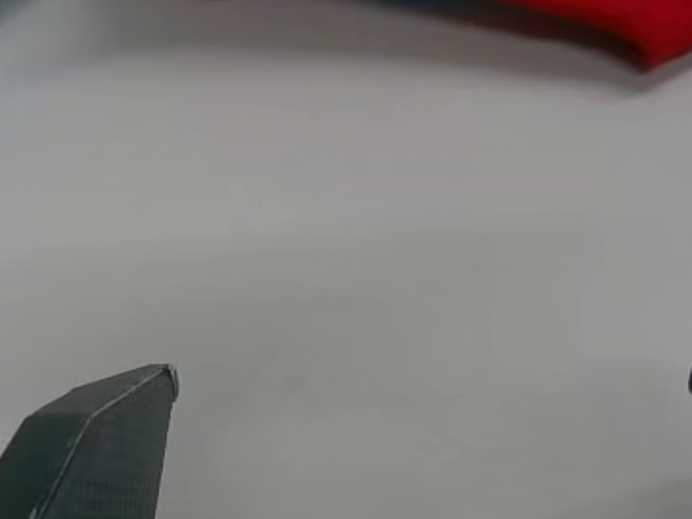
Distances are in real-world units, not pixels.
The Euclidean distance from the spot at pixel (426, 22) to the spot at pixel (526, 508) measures 12.3 cm.
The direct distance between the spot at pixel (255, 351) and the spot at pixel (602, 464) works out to 6.1 cm.
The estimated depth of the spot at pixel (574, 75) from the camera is 17.1 cm.
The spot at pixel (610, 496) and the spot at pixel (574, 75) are 9.8 cm apart.
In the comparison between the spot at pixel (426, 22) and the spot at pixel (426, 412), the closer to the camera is the spot at pixel (426, 412).
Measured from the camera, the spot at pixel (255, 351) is 13.4 cm away.
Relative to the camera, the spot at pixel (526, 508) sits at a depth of 11.1 cm.
